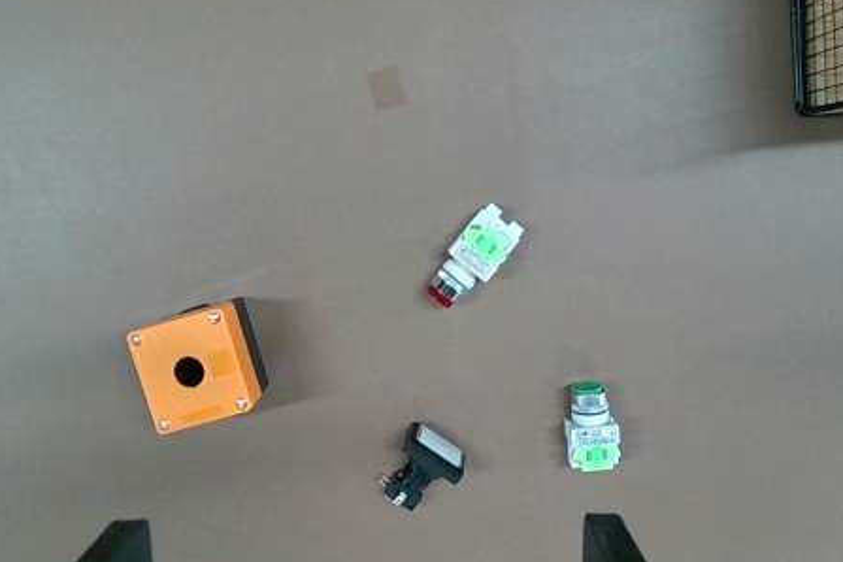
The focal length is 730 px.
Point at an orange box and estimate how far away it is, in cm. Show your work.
Position in the image: (200, 370)
Opposite edges: (141, 383), (257, 349)
Apparent size = sqrt((257 - 141)**2 + (383 - 349)**2) = 121 px
Real size ~ 8.4 cm
Depth = focal length * real size / apparent size = 730 * 8.4 / 121 = 50.7 cm
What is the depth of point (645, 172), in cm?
56.3
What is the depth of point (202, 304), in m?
0.572
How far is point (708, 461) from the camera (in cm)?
58.5
